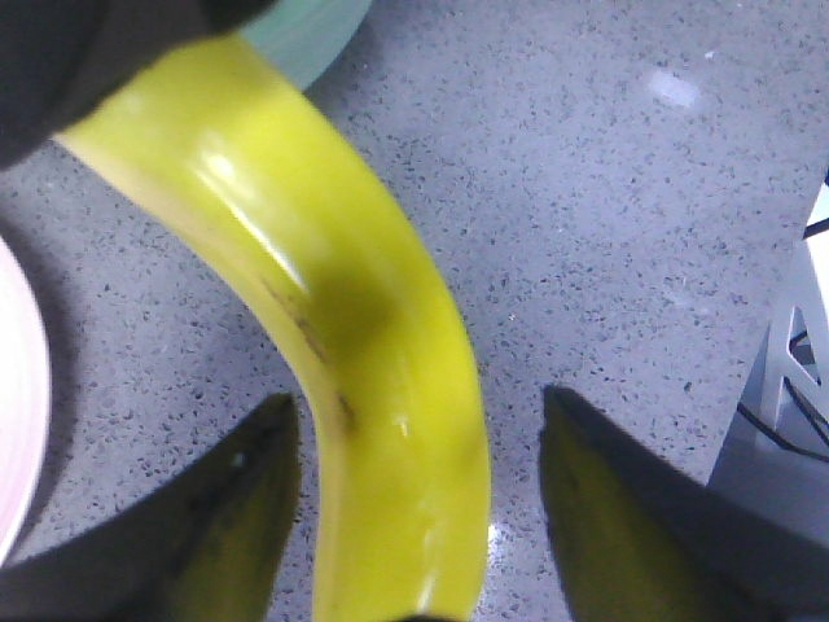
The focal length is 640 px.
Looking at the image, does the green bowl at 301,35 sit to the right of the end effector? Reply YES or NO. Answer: NO
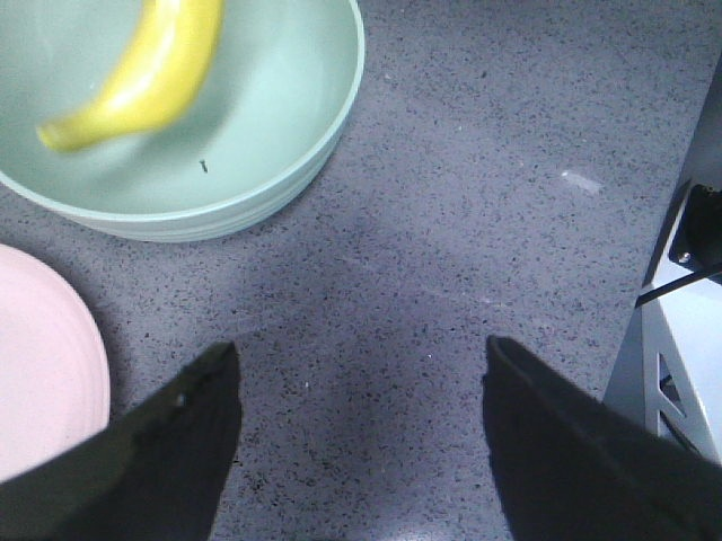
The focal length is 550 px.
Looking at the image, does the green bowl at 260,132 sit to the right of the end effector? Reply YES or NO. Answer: NO
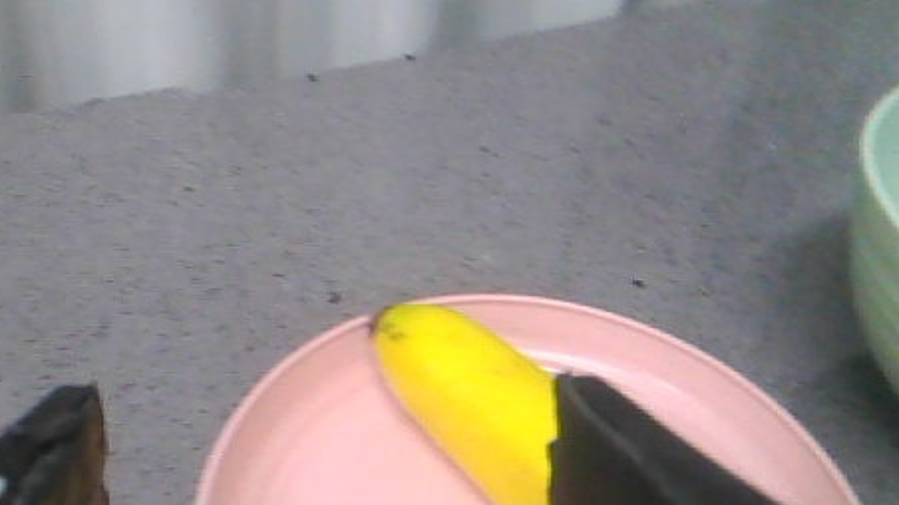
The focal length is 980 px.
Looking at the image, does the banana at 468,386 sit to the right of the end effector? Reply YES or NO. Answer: YES
